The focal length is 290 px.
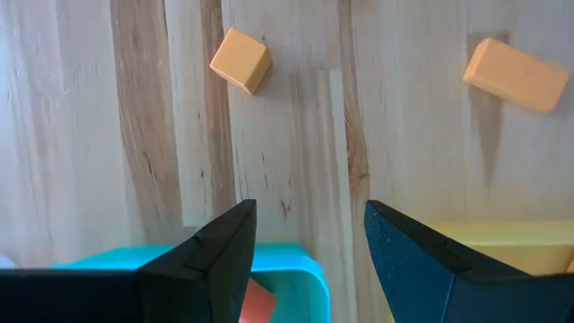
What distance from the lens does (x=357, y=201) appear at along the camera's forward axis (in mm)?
225

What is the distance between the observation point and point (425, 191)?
222 millimetres

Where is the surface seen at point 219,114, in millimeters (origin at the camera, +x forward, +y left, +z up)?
(226, 54, 39)

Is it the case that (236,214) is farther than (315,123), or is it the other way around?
(315,123)

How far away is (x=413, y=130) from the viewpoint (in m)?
0.221

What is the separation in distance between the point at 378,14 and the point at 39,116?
0.921 feet

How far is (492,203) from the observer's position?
22.0 cm

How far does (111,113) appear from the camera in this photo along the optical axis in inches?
9.05

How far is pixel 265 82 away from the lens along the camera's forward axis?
224 millimetres

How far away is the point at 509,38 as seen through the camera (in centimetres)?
21.5

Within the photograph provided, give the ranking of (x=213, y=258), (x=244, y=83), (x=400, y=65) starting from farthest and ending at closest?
(x=400, y=65) > (x=244, y=83) > (x=213, y=258)

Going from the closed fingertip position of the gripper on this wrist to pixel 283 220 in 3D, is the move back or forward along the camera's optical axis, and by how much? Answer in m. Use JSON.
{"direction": "forward", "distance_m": 0.118}

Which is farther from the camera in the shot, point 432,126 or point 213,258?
point 432,126

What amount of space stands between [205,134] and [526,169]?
247 millimetres

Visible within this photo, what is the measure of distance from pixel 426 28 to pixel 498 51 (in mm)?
52

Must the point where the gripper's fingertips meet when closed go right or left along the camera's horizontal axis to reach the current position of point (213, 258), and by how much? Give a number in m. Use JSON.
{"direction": "left", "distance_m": 0.026}

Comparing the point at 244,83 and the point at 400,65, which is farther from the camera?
the point at 400,65

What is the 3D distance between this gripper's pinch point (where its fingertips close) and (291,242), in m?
0.126

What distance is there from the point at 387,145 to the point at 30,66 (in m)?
0.290

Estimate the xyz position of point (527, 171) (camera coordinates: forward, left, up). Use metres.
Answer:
(0.218, -0.182, -0.006)

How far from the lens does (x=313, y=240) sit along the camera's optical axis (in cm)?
22.7

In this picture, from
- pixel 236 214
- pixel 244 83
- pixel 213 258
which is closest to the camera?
pixel 213 258

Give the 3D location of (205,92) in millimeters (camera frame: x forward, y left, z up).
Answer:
(226, 65, 55)

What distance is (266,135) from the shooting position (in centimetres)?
22.6

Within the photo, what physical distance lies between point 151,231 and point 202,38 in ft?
0.520

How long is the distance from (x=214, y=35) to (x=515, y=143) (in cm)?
24.4

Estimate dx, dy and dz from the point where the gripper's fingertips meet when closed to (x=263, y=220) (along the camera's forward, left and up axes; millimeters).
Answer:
(119, 30, -25)
